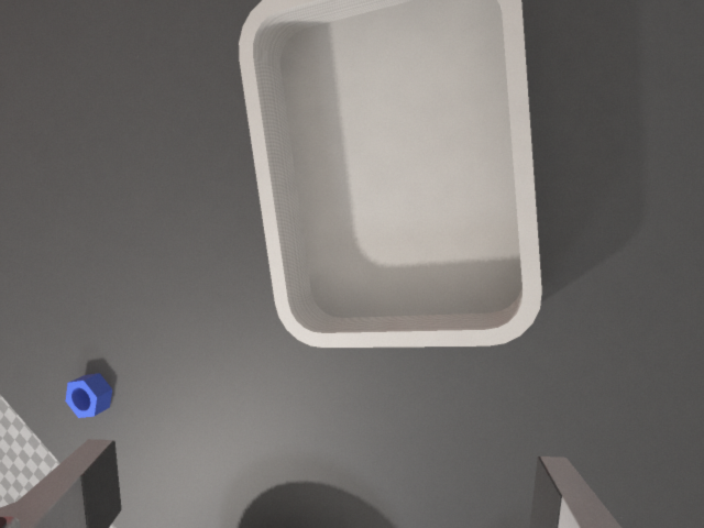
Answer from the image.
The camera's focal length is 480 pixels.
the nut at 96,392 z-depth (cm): 32.6
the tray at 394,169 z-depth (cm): 24.4
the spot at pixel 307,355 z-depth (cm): 28.2
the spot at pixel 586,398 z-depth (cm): 23.5
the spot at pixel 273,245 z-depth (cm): 24.2
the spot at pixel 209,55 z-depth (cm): 27.0
